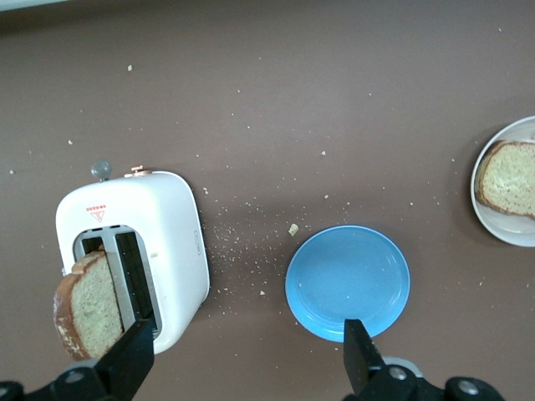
To place the blue plate @ [348, 273] at the toaster, the robot would have to move it horizontally to the left in the image.
The position of the slice @ [88, 323], relative to the blue plate @ [348, 273] in the camera's left/right, up/down and forward/back directions, is 12.6 inches to the left, 0.4 inches down and 7.7 inches back.
The vertical direction in the picture that takes the slice to the toaster is up.
